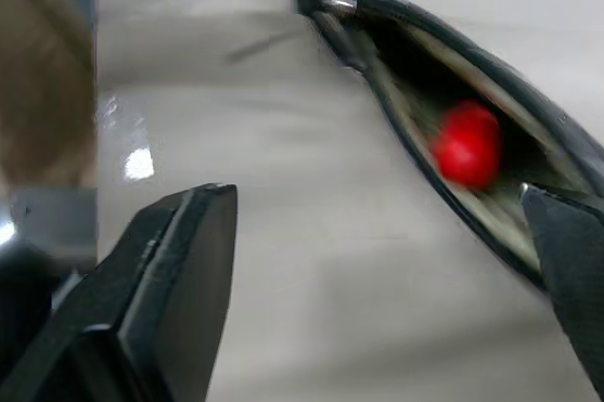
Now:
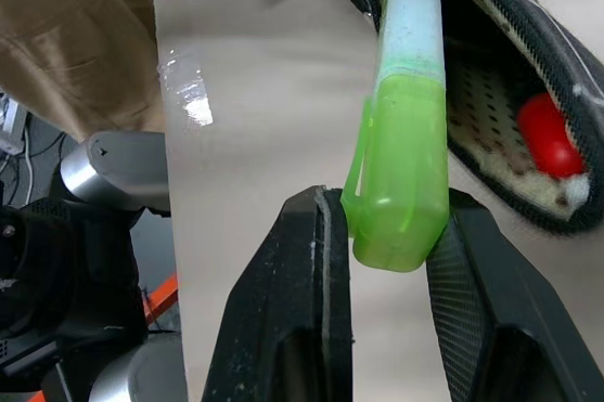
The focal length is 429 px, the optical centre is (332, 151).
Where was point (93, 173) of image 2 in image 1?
[12, 235]
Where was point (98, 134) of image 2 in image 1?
[23, 191]
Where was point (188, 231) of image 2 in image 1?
hidden
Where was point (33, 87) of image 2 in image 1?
out of view
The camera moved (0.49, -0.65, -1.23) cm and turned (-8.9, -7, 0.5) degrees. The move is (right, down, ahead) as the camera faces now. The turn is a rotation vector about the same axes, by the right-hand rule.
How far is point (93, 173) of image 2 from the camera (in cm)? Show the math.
In image 1: (12, 235)
Lens distortion: small
Without the rotation = (12, 235) rotated by (8.9, 7, -0.5) degrees = (92, 166)
Parallax in y = 166 - 173 = -7 px, too small to triangulate
Depth by eye ~ 38.5 cm
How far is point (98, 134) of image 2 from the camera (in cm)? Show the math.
In image 1: (23, 191)
Lens distortion: small
Without the rotation = (23, 191) rotated by (8.9, 7, -0.5) degrees = (97, 126)
Parallax in y = 126 - 134 = -8 px, too small to triangulate
Depth by eye ~ 40.7 cm
